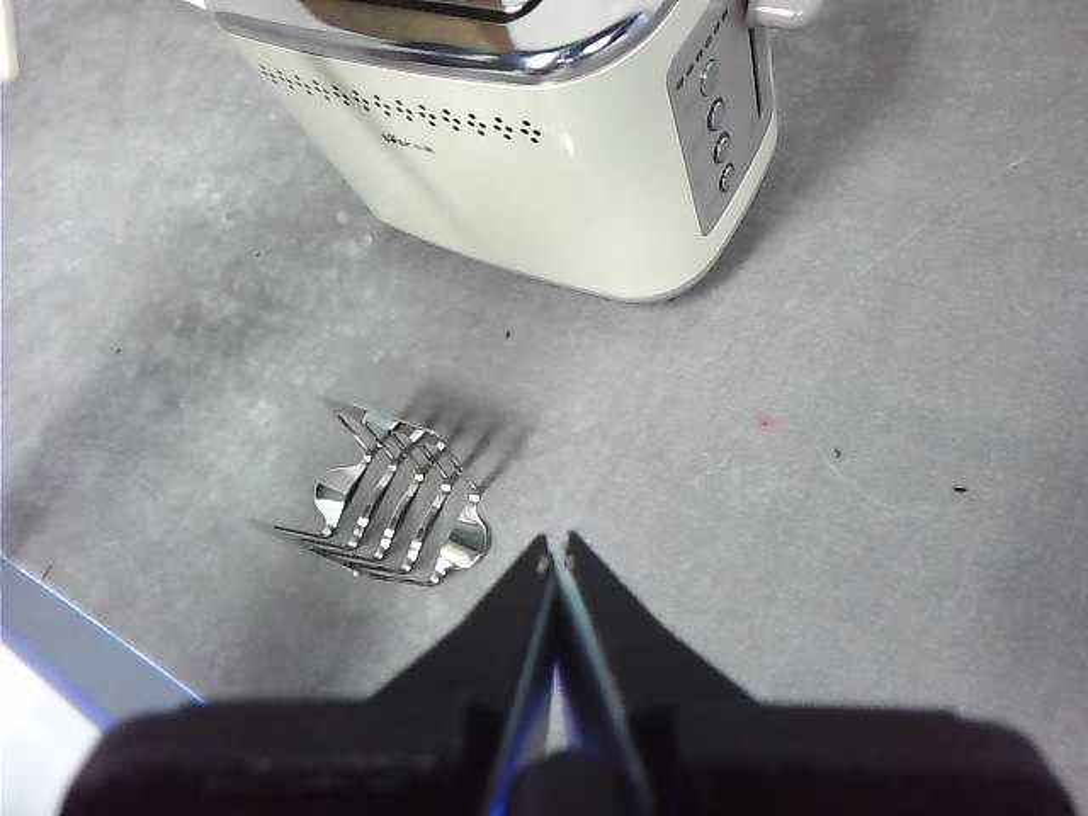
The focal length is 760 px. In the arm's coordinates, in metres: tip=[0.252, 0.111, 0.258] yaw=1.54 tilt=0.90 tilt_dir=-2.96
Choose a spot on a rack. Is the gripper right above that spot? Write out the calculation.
Rack: pixel (398, 504)
Spot straight below the gripper: (704, 740)
Gap right in the picture: about -0.157 m
Gap up in the picture: about 0.123 m
Picture right, in the arm's axes = (cos(yaw), sin(yaw)) = (cos(1.54), sin(1.54)) = (0.031, 1.000)
Picture up, in the arm's axes = (-sin(yaw), cos(yaw)) = (-1.000, 0.031)
Move = gap right * picture right + gap up * picture up = -0.157 * (0.031, 1.000) + 0.123 * (-1.000, 0.031) = (-0.128, -0.153) m
Target = tip + move = (0.252, 0.111) + (-0.128, -0.153) = (0.124, -0.042) m
Length of the move = sqrt((-0.128)^2 + (-0.153)^2) = 0.199 m
Lined up (within 0.02 m)? 0.199 >= 0.02, so no
